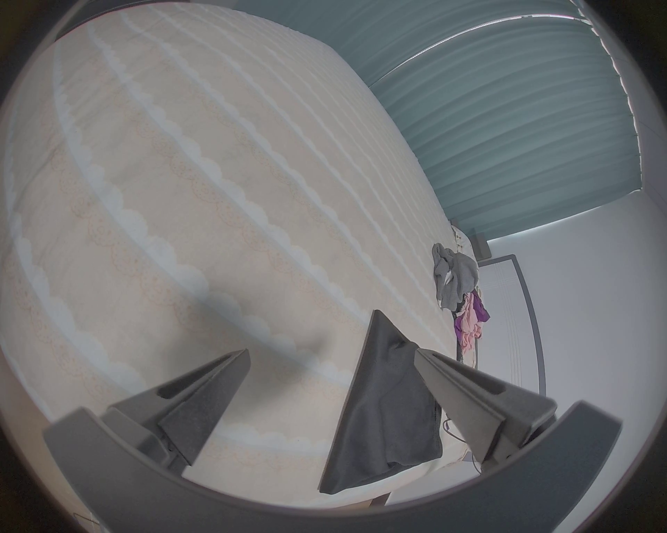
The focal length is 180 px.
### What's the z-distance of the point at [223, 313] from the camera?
112 millimeters

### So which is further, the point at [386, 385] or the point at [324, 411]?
The point at [386, 385]

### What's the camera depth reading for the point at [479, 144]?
929 millimeters

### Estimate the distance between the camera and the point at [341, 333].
184 millimeters

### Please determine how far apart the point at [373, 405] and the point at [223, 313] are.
185 millimeters

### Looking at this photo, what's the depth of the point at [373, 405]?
171 millimeters

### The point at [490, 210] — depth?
1239 millimeters

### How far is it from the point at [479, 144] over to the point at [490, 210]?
597 millimeters

